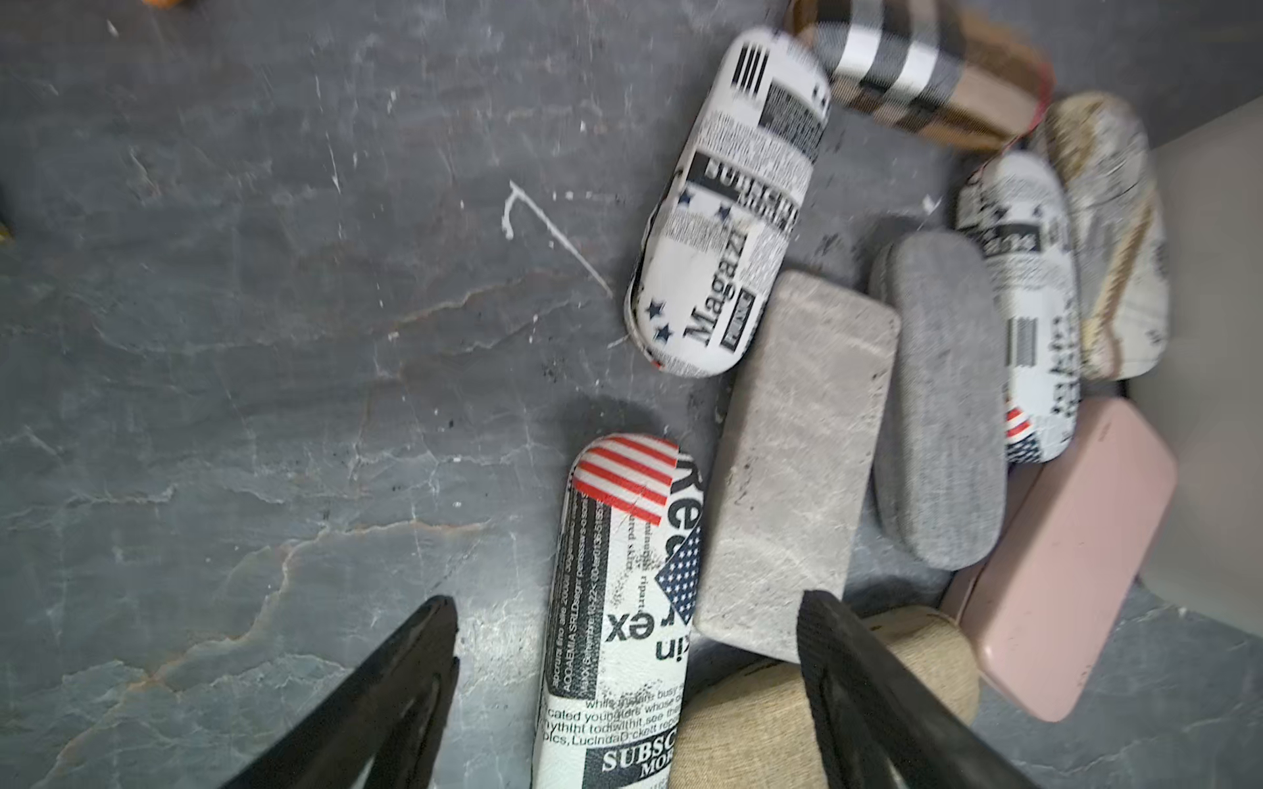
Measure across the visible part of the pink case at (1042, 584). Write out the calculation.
True size ≈ 16.6 cm
Edge pixels: (992, 685), (1132, 405)
Size in the image = sqrt((1132 - 992)^2 + (685 - 405)^2) = 313 px
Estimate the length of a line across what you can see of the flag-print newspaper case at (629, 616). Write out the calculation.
True size ≈ 6.0 cm
Edge pixels: (550, 606), (690, 625)
Size in the image = sqrt((690 - 550)^2 + (625 - 606)^2) = 141 px
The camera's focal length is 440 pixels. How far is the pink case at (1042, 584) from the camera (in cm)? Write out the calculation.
Distance from the camera = focal length * true size / size in the image = 440 * 16.6 / 313 = 23.3 cm
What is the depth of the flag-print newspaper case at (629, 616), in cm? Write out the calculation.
Distance from the camera = focal length * true size / size in the image = 440 * 6.0 / 141 = 18.7 cm
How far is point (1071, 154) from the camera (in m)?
0.254
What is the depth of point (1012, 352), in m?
0.228
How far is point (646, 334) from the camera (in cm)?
20.2
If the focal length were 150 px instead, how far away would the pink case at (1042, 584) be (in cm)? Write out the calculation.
Distance from the camera = focal length * true size / size in the image = 150 * 16.6 / 313 = 8.0 cm
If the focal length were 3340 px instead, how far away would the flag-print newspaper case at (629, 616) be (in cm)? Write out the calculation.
Distance from the camera = focal length * true size / size in the image = 3340 * 6.0 / 141 = 142.1 cm
